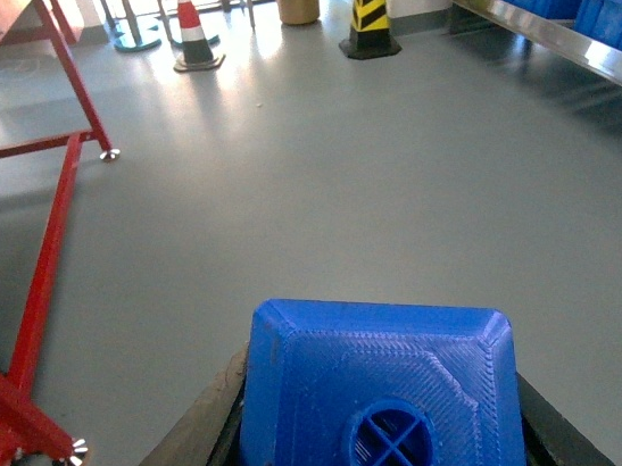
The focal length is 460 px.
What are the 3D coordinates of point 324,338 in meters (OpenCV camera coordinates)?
(0.002, 0.016, 0.069)

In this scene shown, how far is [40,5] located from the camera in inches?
65.66

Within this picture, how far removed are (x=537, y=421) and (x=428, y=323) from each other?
23 mm

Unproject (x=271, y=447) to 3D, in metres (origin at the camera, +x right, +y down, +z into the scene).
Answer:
(-0.006, 0.031, 0.065)

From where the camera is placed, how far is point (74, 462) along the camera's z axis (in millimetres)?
1075

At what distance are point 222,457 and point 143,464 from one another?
0.47 inches

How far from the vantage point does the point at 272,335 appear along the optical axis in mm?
70

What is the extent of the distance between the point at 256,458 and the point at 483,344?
3.8 centimetres

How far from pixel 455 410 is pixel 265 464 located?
1.12 inches

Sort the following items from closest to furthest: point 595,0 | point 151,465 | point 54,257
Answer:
point 151,465
point 54,257
point 595,0

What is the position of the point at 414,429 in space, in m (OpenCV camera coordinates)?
(0.015, 0.028, 0.064)

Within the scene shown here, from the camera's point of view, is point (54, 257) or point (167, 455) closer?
point (167, 455)

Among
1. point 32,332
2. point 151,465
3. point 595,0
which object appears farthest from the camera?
point 595,0

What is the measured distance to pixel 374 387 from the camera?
66 millimetres

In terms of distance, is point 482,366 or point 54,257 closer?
point 482,366

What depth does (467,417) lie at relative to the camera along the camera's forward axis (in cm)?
6.5

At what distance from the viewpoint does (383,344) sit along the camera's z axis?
6.7 cm

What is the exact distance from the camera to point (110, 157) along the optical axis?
212.0 cm

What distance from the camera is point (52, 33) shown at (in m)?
1.748

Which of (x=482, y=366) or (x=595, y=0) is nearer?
(x=482, y=366)

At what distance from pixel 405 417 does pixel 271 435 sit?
0.019 metres

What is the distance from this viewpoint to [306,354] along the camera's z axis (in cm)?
6.7
